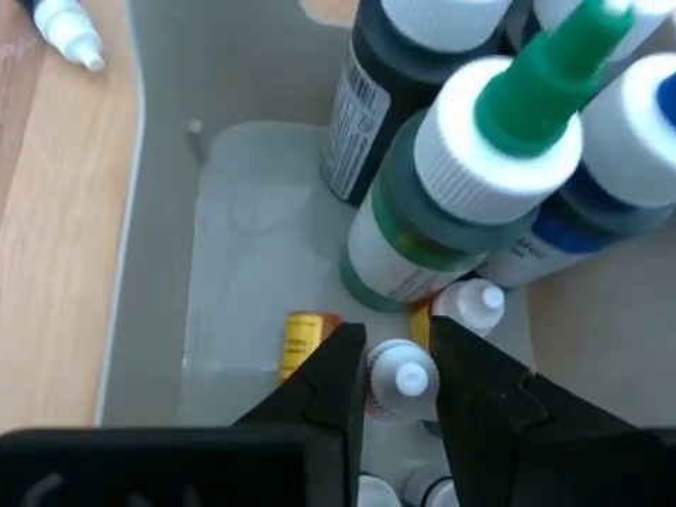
- I want to know how far the big dark bottles at pixel x=465, y=197 is from the camera.
A: 13.3 cm
B: 4.9 cm
C: 8.0 cm
- C
- Estimate the distance from the camera to the small white-capped bottle at pixel x=403, y=379.
A: 9.0 cm
B: 6.0 cm
- A
- Which is at less depth: the point at x=203, y=252 or the point at x=497, y=217?
A: the point at x=203, y=252
B: the point at x=497, y=217
- B
- Is it the case that the point at x=130, y=278 is closer to the camera than the point at x=579, y=95?
A: No
B: Yes
- A
- distance camera the point at x=504, y=202
A: 7.8 cm
B: 14.5 cm
- A
- Let me know the depth of the point at x=296, y=376.
A: 7.5 cm
B: 5.0 cm
- A
- Has the point at x=354, y=433 got more than 4.9 cm of space between it and the camera?
A: Yes
B: No
- A
- Could you work out the distance between the big dark bottles at pixel x=465, y=197 and the small white-capped bottle at pixel x=403, y=379?
A: 3.7 cm
B: 2.2 cm
- A
